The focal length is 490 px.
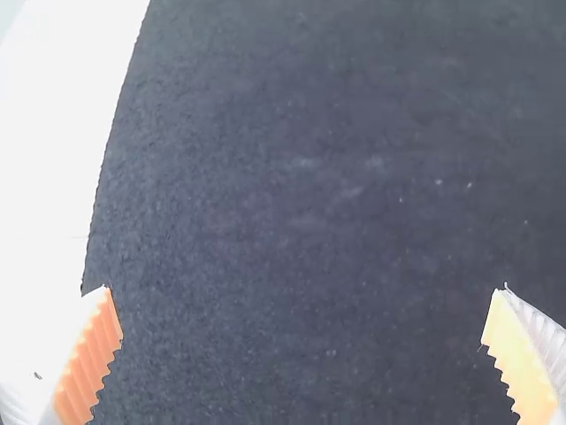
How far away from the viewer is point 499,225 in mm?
360

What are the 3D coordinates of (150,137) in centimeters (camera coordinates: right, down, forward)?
(-13.9, -7.5, 41.5)

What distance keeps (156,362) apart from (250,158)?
0.181 metres

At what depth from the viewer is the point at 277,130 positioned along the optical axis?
0.409 m

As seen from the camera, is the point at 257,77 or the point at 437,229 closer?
the point at 437,229

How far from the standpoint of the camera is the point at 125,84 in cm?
44.9

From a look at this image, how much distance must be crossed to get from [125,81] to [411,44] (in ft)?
0.956

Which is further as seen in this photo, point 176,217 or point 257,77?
point 257,77

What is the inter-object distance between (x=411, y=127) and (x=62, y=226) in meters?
0.327

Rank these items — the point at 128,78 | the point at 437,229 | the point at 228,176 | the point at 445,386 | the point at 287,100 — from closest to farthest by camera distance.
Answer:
the point at 445,386, the point at 437,229, the point at 228,176, the point at 287,100, the point at 128,78

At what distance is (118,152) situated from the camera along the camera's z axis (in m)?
0.412

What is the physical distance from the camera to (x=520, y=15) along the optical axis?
0.466m

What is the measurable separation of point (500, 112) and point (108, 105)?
38.3 centimetres

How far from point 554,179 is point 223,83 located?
314 mm

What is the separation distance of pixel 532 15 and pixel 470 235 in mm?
309

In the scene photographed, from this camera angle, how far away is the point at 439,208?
0.369m

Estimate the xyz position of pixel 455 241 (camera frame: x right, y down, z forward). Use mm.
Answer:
(114, 15, 357)

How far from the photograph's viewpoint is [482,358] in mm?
318

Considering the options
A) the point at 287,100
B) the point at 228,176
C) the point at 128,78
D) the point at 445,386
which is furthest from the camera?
the point at 128,78

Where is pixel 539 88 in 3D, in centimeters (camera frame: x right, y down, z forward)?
(23.2, -13.1, 41.7)

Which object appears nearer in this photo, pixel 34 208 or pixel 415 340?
pixel 415 340

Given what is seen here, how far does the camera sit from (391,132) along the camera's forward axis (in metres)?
0.401

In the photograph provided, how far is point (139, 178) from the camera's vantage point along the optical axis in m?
0.398
